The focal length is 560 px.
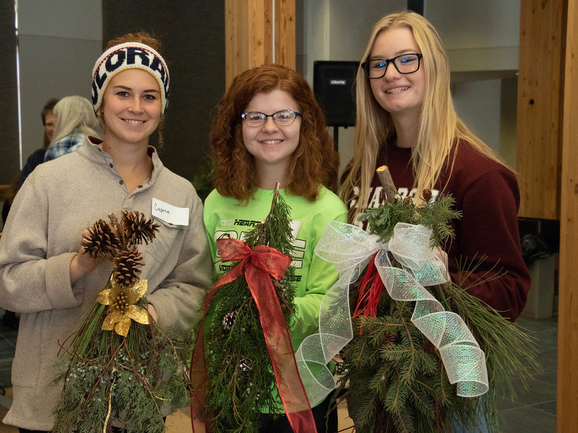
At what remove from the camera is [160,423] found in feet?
3.87

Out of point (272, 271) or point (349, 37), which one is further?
point (349, 37)

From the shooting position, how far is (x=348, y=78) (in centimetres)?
345

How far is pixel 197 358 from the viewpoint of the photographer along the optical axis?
52.2 inches

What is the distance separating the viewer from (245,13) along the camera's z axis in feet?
10.4

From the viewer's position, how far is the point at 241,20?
10.5 feet

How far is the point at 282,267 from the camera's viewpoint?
1.22 m

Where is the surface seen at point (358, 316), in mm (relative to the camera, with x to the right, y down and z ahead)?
(144, 209, 1170)

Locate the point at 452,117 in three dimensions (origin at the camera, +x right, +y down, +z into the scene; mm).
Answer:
(487, -294, 1671)

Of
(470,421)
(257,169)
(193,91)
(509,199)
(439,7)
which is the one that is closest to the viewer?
(470,421)

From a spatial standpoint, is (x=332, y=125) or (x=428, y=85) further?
(x=332, y=125)

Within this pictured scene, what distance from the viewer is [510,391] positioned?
1.18 metres

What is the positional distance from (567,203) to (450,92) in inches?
25.5

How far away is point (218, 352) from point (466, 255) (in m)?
0.71

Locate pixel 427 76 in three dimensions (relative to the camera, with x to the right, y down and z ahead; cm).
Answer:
(41, -42, 167)

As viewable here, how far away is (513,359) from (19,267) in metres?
1.21

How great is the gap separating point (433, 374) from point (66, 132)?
2.65 metres

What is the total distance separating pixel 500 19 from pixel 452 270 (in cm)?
187

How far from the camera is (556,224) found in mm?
2756

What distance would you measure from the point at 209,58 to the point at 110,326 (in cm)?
253

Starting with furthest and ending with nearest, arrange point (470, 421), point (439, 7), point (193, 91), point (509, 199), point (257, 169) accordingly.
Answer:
point (193, 91) → point (439, 7) → point (257, 169) → point (509, 199) → point (470, 421)

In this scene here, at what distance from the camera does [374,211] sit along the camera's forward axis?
1.17 metres
